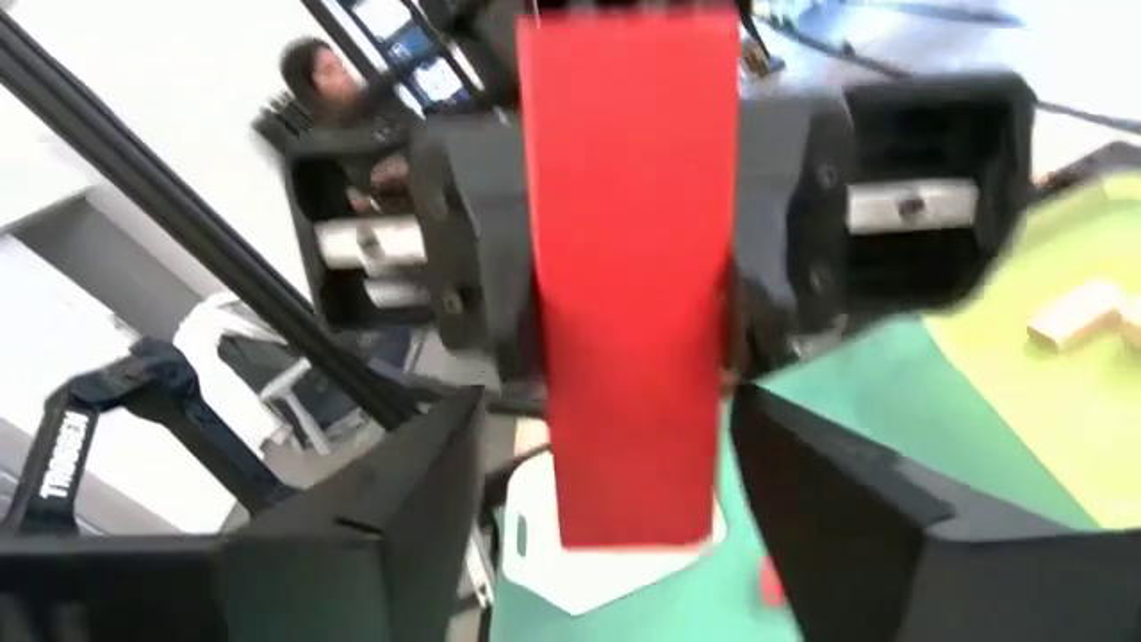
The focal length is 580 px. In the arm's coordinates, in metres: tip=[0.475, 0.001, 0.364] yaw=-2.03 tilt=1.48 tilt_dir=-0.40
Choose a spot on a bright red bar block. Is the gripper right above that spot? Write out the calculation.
Bright red bar block: at (628, 74)
Going straight down, the gripper lands at: (623, 415)
Gap right in the image ≈ 0.032 m
Gap up in the image ≈ 0.000 m
Image right, in the arm's axes = (cos(yaw), sin(yaw)) = (cos(-2.03), sin(-2.03)) = (-0.443, -0.896)
Image up, in the arm's axes = (-sin(yaw), cos(yaw)) = (0.896, -0.443)
Move = gap right * image right + gap up * image up = 0.032 * (-0.443, -0.896) + 0.000 * (0.896, -0.443) = (-0.014, -0.029) m
Goal = tip + move = (0.475, 0.001) + (-0.014, -0.029) = (0.461, -0.028) m
Length of the move = sqrt((-0.014)^2 + (-0.029)^2) = 0.032 m
Lined up (within 0.02 m)? 0.032 >= 0.02, so no
